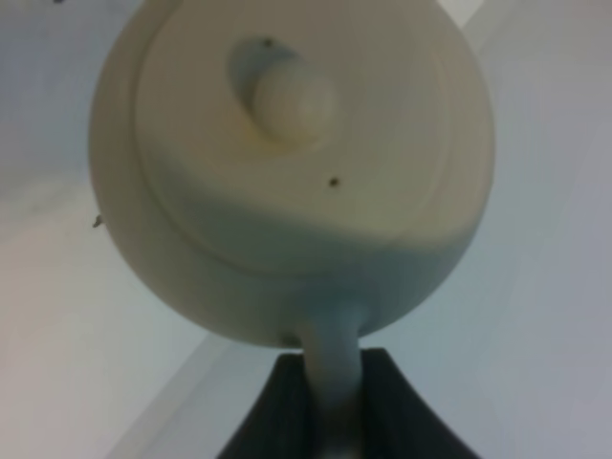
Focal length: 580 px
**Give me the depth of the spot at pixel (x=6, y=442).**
The camera is 34.2 centimeters from the spot at pixel (x=6, y=442).

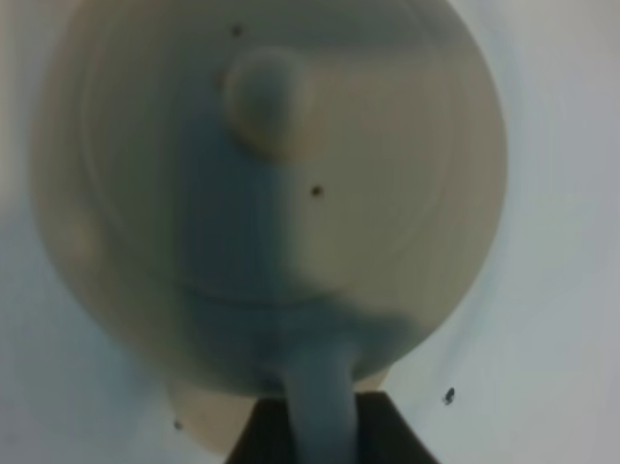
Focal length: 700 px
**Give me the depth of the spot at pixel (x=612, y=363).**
The camera is 44.7 centimeters from the spot at pixel (x=612, y=363).

